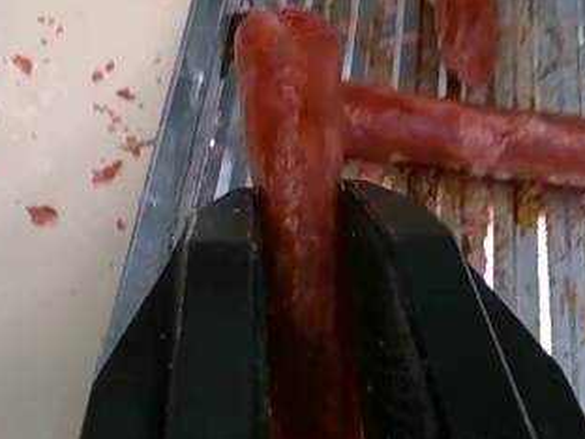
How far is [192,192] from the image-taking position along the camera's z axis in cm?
17.2

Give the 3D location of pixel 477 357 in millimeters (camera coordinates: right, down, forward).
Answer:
(16, 12, 66)

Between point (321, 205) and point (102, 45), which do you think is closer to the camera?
point (321, 205)

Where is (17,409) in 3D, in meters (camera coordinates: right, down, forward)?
(-0.058, 0.040, 0.157)

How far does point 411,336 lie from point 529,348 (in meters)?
0.011

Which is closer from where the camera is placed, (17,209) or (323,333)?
(323,333)

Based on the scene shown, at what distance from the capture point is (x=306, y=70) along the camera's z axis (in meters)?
0.097

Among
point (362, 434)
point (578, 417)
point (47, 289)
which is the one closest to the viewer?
point (578, 417)

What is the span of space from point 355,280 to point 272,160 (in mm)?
18

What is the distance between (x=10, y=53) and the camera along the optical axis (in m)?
0.186

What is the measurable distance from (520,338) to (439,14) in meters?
0.141

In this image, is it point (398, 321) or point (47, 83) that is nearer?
point (398, 321)

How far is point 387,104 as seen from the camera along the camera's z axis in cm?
17.4

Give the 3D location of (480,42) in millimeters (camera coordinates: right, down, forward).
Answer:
(47, -45, 184)

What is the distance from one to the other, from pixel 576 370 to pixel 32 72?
0.149 meters

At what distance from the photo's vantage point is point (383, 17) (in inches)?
7.86

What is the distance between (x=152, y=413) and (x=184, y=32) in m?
0.138

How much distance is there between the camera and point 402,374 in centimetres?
6.9

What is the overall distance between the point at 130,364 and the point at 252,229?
0.023m

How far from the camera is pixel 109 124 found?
0.600ft

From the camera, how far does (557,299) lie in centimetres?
17.8

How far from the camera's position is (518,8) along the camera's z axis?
209 mm

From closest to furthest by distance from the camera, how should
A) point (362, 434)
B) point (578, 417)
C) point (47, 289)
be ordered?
point (578, 417)
point (362, 434)
point (47, 289)
